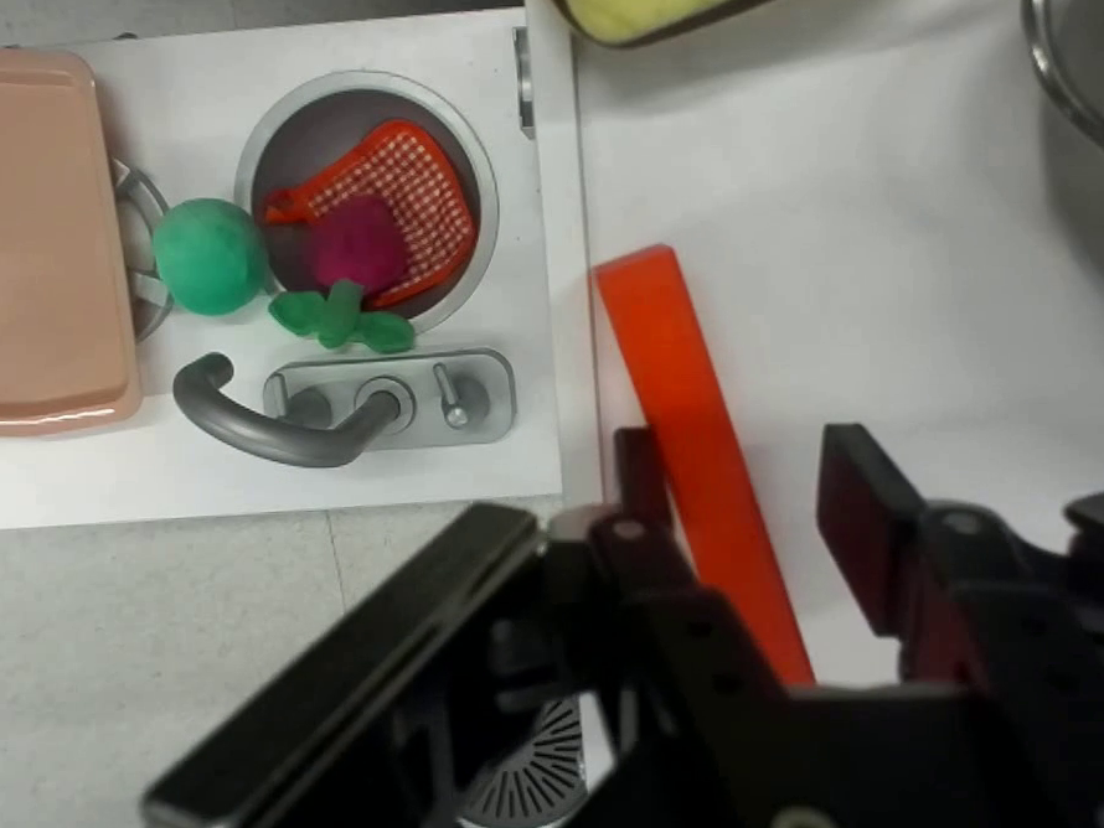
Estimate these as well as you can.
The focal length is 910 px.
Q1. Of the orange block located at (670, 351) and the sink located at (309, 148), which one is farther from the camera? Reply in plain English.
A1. Out of the sink located at (309, 148) and the orange block located at (670, 351), the one further from the camera is the sink.

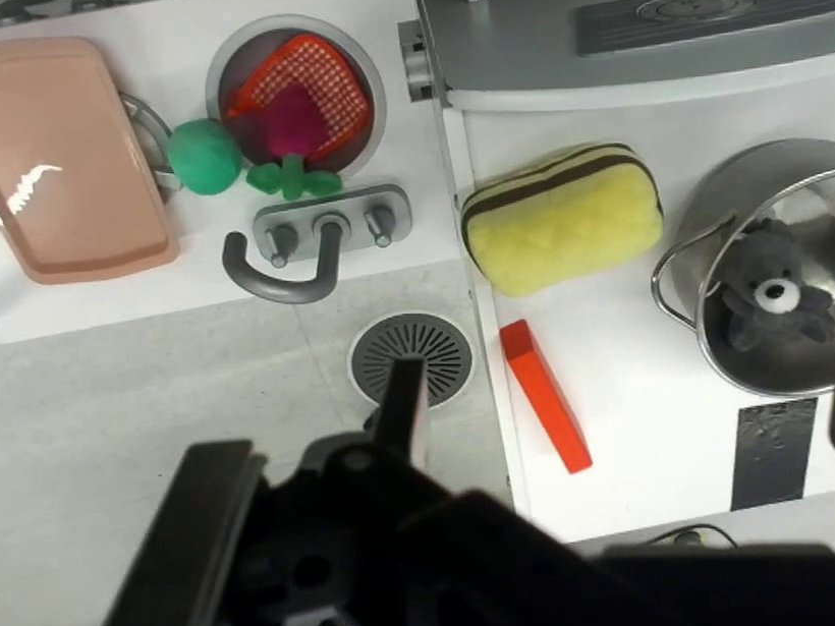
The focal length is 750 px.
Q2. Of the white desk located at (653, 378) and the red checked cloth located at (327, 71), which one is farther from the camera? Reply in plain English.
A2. Out of the red checked cloth located at (327, 71) and the white desk located at (653, 378), the one further from the camera is the red checked cloth.

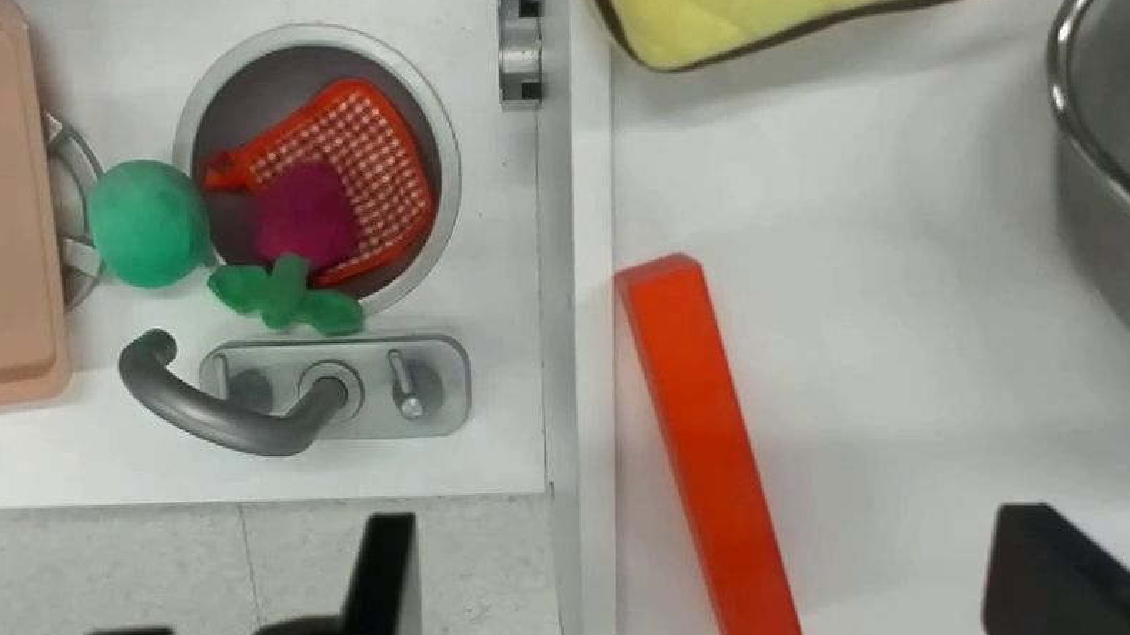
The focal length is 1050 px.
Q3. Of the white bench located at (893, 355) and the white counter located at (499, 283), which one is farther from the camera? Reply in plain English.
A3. Out of the white counter located at (499, 283) and the white bench located at (893, 355), the one further from the camera is the white counter.

